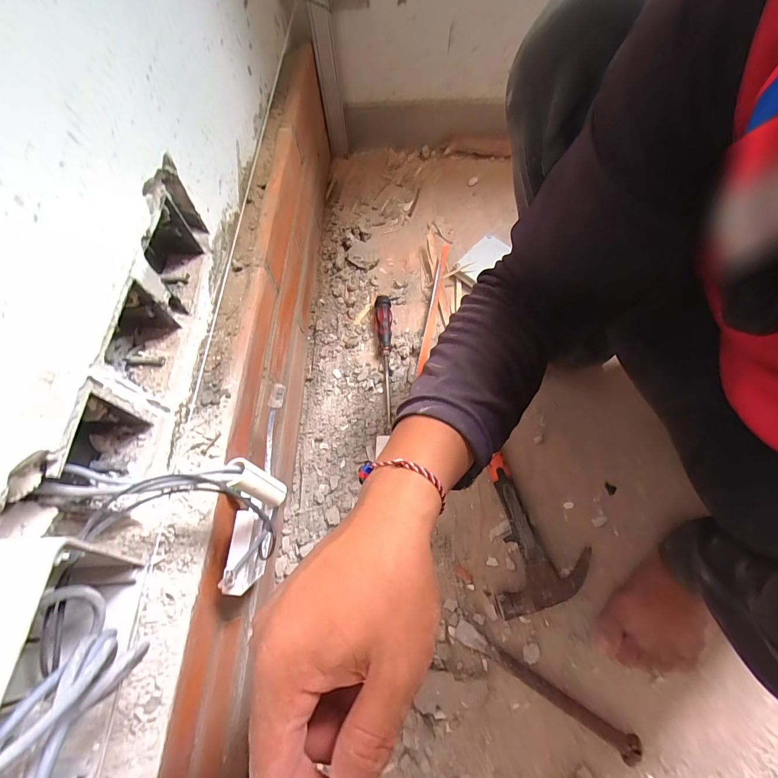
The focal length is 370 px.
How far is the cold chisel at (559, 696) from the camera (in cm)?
40.5
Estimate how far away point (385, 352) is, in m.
0.562
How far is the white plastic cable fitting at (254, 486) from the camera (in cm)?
27.8
